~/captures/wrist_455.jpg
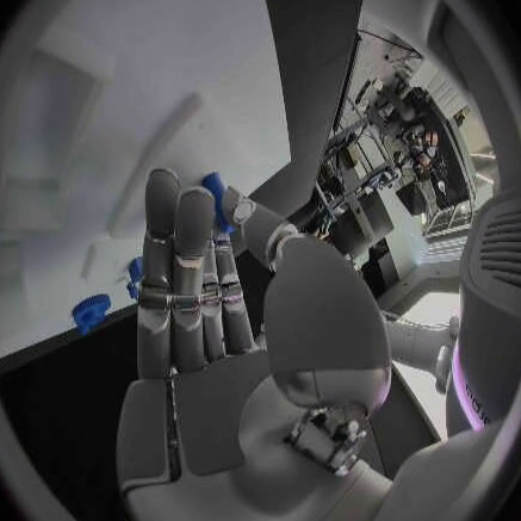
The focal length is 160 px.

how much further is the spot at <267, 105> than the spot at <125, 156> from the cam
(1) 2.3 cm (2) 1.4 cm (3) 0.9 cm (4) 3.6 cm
4
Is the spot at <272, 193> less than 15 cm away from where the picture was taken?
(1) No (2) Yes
1
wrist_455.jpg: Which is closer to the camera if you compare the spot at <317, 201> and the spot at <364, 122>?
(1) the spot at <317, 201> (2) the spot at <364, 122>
2
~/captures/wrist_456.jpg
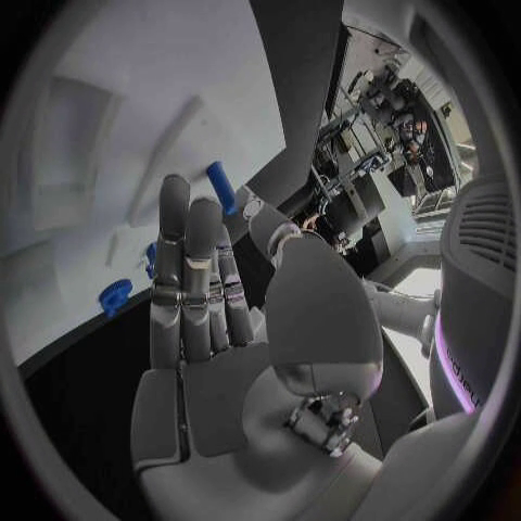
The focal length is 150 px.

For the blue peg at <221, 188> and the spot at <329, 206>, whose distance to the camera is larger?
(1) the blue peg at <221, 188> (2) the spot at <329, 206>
2
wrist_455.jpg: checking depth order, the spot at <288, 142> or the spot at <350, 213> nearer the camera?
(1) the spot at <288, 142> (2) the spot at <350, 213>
1
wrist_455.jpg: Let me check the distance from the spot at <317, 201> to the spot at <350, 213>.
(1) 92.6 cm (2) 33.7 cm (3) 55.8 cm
2
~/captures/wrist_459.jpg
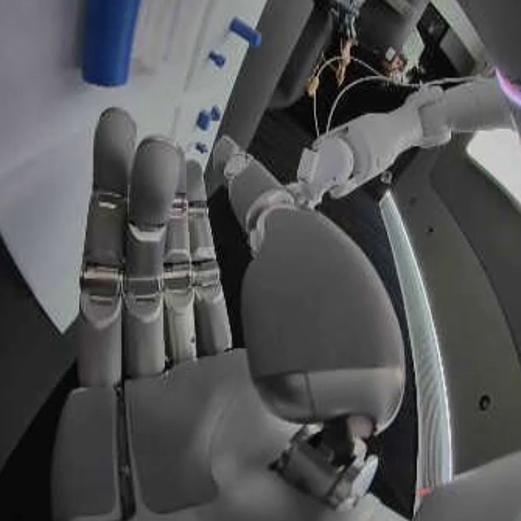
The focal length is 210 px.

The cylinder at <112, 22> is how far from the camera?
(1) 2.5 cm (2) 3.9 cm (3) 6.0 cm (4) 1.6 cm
3
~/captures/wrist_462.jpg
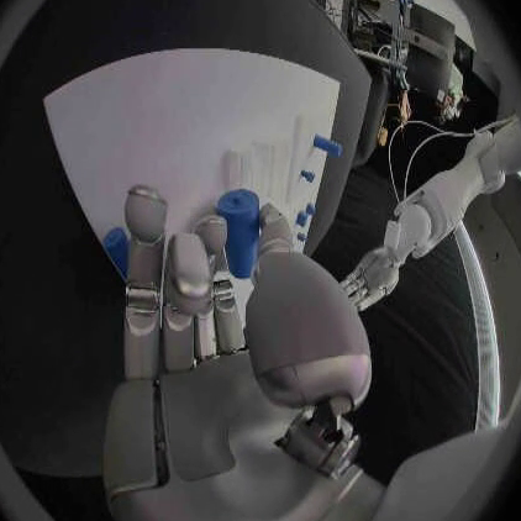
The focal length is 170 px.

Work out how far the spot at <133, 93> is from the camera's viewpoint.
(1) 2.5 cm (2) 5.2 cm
2
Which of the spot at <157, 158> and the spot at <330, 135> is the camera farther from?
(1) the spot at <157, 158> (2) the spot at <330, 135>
2
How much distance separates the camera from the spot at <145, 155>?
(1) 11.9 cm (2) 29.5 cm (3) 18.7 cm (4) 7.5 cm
4
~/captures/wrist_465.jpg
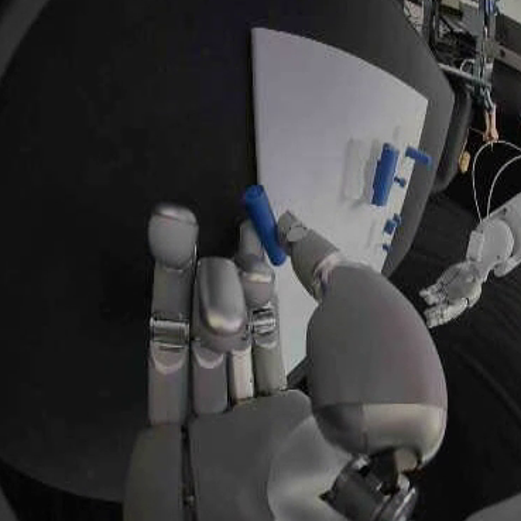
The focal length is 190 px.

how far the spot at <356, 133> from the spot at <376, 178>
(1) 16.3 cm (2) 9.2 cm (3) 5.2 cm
3
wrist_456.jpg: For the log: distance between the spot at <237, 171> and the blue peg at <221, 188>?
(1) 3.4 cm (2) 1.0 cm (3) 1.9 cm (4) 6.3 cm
4
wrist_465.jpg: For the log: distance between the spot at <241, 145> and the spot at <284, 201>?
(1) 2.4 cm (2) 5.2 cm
2
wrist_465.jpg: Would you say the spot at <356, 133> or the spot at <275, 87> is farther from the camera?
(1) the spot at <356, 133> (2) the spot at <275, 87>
1
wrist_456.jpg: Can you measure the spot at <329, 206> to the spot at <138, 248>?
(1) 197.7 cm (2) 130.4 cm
2
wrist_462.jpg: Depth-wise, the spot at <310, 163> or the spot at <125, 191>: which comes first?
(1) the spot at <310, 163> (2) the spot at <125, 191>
2
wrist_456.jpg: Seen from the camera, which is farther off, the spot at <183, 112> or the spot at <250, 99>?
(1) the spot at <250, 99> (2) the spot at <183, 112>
1
